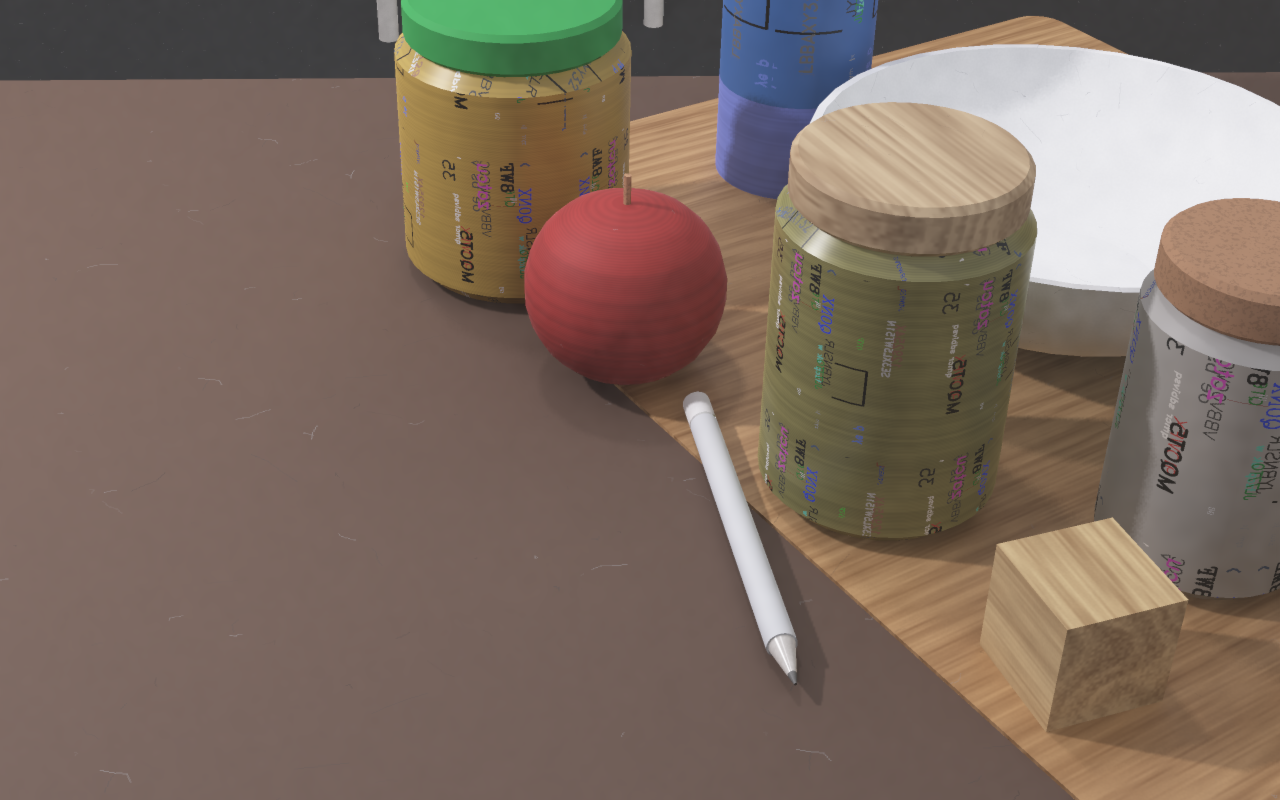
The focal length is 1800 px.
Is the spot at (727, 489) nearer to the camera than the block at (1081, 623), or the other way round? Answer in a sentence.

From the camera's viewpoint, the closer of the block at (1081, 623) and the spot at (727, 489) is the block at (1081, 623).

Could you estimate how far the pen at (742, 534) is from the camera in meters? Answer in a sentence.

The depth at the pen at (742, 534) is 0.53 meters.

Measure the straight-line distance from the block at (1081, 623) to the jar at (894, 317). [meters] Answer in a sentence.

In the real scene, the block at (1081, 623) and the jar at (894, 317) are separated by 0.10 meters, point to point.

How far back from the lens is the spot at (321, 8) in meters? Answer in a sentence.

The spot at (321, 8) sits 2.62 meters from the camera.

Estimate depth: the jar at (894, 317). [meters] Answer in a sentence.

The depth at the jar at (894, 317) is 0.49 meters.

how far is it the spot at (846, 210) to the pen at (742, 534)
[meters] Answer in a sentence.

Taking depth into account, the spot at (846, 210) and the pen at (742, 534) are 0.10 meters apart.

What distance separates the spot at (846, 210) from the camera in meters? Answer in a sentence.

The range from the camera to the spot at (846, 210) is 0.48 meters.

